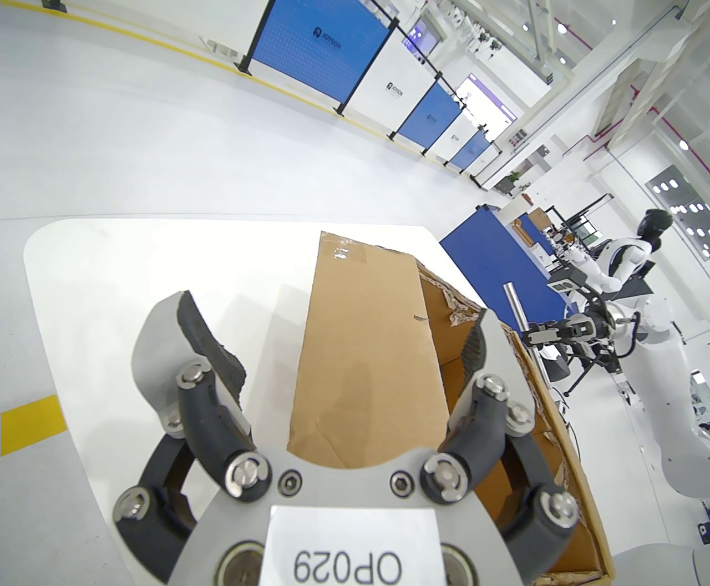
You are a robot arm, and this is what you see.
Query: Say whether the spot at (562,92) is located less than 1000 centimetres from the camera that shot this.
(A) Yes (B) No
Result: (A) Yes
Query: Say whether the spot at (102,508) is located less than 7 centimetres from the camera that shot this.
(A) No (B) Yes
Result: (A) No
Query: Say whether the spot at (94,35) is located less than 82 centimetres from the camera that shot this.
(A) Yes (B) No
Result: (B) No
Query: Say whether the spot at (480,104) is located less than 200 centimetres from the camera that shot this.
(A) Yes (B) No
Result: (B) No
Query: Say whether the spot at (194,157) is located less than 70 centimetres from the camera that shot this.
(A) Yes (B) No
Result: (B) No
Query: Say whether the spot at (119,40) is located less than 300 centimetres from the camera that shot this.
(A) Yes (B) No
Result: (A) Yes
